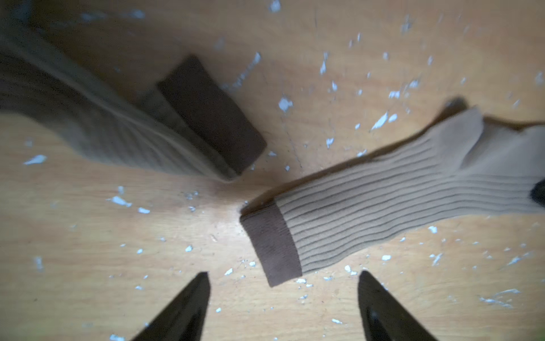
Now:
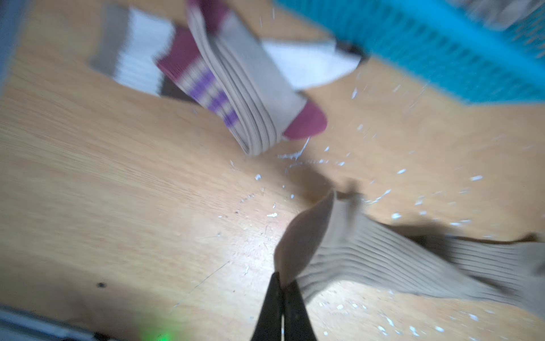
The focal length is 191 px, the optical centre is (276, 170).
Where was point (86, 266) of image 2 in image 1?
out of view
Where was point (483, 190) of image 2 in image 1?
[453, 15]
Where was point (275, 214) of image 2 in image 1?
[49, 157]
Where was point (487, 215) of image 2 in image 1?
[460, 64]
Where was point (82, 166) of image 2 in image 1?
out of view
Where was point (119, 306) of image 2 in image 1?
out of view
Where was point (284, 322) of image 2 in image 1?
on the gripper
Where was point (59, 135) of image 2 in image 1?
out of view
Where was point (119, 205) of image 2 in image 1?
out of view
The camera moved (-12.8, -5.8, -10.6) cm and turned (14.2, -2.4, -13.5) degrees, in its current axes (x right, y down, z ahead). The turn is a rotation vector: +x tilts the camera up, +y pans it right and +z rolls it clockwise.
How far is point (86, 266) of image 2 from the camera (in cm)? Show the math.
In image 1: out of view, so can't triangulate
Depth by eye ≈ 21.3 cm
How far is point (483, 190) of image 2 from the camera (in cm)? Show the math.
In image 1: (453, 15)
Lens distortion: small, but non-square pixels can throw off triangulation
Depth by eye ≈ 24.8 cm
